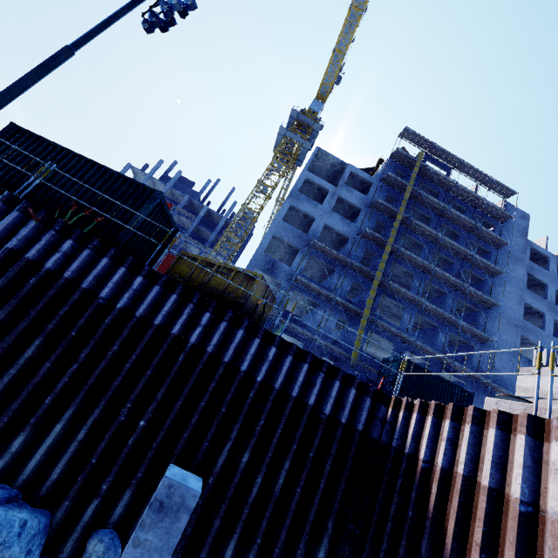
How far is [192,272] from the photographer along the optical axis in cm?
984

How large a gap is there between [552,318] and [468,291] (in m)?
12.1

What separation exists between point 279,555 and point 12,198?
10.9 m

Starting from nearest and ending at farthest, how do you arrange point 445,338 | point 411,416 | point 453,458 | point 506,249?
point 453,458
point 411,416
point 445,338
point 506,249

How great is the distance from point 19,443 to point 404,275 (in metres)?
31.7

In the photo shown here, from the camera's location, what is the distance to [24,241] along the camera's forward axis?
704 cm

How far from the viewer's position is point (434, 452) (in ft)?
19.2

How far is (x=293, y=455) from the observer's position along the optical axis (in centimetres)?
687

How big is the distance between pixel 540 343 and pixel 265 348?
5.79m

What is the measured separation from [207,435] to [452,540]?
499 cm

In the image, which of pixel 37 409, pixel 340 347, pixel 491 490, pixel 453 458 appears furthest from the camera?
pixel 340 347

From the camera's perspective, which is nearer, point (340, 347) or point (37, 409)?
point (37, 409)

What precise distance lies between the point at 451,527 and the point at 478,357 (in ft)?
93.8

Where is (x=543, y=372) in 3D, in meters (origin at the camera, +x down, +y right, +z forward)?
(2.57, 7.26, 7.66)

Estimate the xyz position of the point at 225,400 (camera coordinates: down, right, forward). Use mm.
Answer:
(3004, -1324, 6891)

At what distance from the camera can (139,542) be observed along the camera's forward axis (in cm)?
388

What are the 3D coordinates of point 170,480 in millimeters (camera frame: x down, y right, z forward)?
(3021, -1625, 4176)

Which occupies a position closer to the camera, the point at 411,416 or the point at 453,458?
the point at 453,458

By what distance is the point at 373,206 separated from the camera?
28.2 meters

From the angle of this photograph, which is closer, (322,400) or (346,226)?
(322,400)

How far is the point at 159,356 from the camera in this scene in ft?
22.5

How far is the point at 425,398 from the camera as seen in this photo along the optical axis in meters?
19.5

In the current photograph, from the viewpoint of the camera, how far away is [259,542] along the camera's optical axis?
6168 mm
